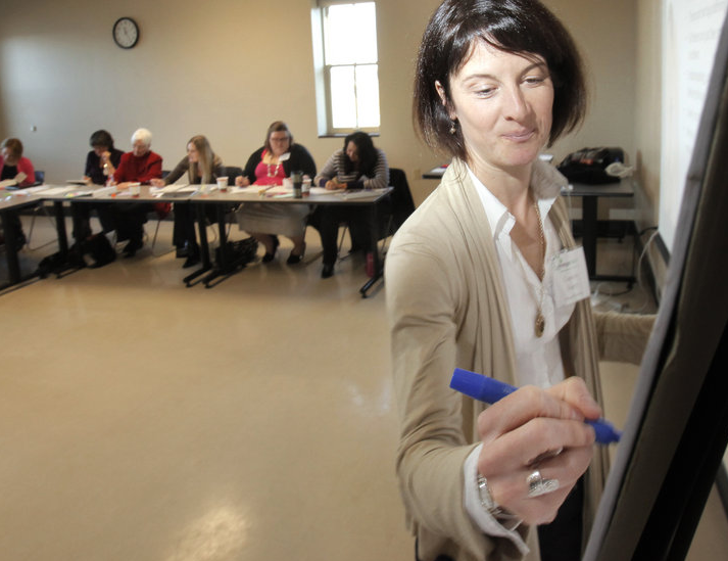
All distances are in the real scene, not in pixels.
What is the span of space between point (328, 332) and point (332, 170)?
2143 mm

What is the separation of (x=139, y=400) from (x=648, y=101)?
4.11m

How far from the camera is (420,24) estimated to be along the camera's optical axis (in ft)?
22.2

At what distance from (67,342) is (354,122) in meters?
4.51

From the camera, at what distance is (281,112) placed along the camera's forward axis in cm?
766

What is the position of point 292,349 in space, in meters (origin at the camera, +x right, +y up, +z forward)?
(-0.43, -0.42, 3.97)

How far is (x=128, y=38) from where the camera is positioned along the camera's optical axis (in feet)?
26.7

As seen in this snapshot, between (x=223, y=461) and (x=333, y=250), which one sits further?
(x=333, y=250)

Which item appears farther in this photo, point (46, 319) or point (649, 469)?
point (46, 319)

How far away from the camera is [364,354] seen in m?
3.87

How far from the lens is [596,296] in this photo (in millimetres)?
4471

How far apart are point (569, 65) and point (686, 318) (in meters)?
0.79

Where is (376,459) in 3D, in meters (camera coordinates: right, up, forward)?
(0.05, -0.76, 2.79)

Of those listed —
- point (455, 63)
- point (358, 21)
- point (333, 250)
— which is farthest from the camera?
point (358, 21)

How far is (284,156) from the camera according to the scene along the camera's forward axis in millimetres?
5931

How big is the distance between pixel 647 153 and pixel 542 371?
445 cm

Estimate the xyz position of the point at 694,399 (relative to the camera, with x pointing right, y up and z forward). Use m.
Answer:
(0.12, -0.04, 0.24)

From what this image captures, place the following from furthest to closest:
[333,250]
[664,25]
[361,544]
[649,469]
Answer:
[333,250] > [664,25] > [361,544] > [649,469]

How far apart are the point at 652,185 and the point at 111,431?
12.2ft

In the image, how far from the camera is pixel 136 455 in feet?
9.54

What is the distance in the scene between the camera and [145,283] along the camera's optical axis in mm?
5490

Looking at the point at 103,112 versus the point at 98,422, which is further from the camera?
the point at 103,112

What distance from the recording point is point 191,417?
10.5 feet
